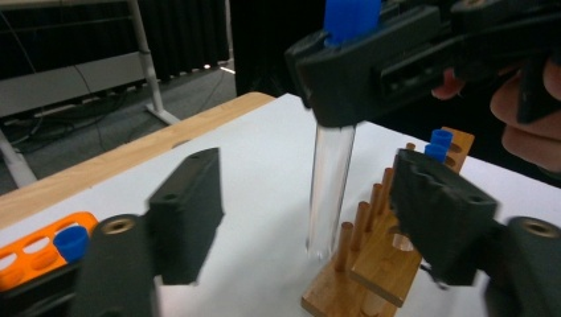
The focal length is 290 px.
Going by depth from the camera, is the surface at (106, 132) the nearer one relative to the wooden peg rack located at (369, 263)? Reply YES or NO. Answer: NO
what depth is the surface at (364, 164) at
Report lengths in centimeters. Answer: Close to 41.7 centimeters.
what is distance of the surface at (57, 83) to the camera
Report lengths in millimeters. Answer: Roughly 1383 millimeters.
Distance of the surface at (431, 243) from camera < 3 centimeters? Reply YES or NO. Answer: NO
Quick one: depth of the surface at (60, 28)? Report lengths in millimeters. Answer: 1539 millimeters from the camera.
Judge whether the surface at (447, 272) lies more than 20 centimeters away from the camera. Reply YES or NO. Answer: NO
